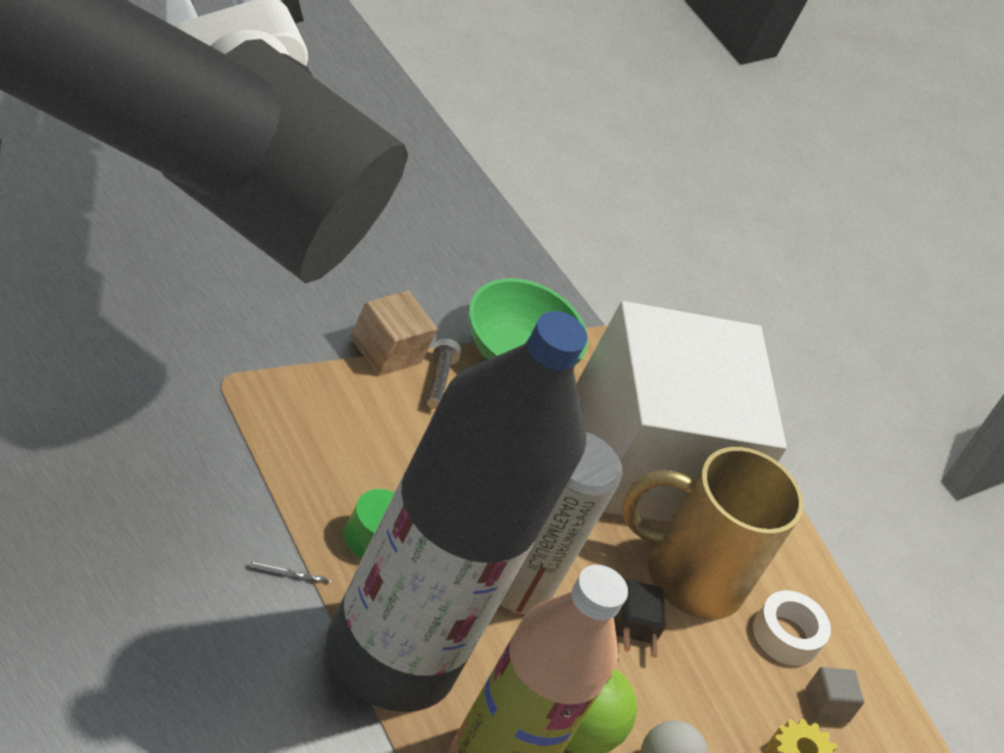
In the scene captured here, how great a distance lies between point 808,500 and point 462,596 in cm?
168.9

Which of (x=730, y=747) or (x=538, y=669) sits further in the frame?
(x=730, y=747)

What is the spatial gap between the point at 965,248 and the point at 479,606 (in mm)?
2184

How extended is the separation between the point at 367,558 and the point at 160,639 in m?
0.14

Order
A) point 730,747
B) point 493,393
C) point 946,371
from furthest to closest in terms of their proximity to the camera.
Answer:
point 946,371
point 730,747
point 493,393

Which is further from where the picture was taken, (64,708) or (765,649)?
(765,649)

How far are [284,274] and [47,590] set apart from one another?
1.147 ft

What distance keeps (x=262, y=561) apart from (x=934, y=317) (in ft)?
6.49

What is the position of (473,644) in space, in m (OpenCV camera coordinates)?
(-0.018, 0.165, 1.663)

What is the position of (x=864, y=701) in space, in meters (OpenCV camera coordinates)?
(0.241, 0.216, 1.792)

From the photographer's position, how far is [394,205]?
2.00 m

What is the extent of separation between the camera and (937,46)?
398.3cm

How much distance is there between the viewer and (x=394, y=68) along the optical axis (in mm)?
2107

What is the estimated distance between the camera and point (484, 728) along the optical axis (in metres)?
1.63

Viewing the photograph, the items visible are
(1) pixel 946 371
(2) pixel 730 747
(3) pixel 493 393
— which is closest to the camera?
(3) pixel 493 393

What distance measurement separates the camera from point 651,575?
1.84 meters

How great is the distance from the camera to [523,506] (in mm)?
1547

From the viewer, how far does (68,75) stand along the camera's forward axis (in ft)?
5.15

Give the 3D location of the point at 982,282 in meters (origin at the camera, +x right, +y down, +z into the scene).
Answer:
(0.649, -0.126, 3.644)

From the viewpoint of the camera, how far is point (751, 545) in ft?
5.81

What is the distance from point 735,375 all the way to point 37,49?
21.98 inches

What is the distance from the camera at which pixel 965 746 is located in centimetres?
306.6

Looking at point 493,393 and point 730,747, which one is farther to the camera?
point 730,747
